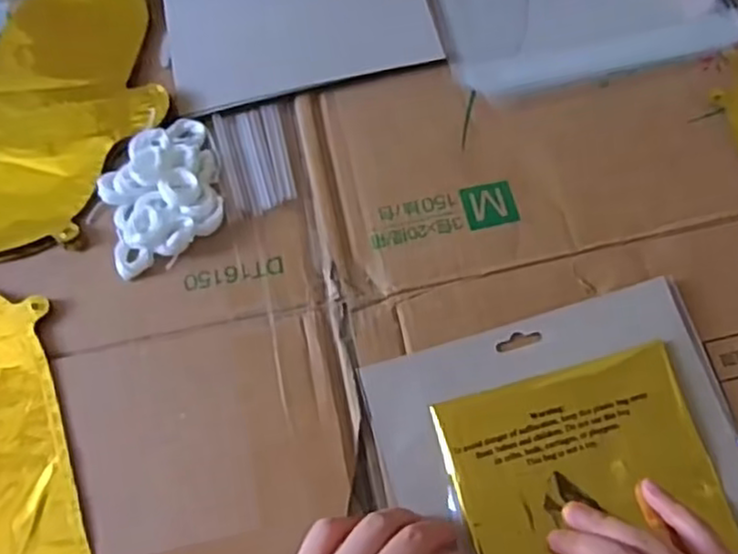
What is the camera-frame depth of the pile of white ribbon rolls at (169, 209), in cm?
45.9
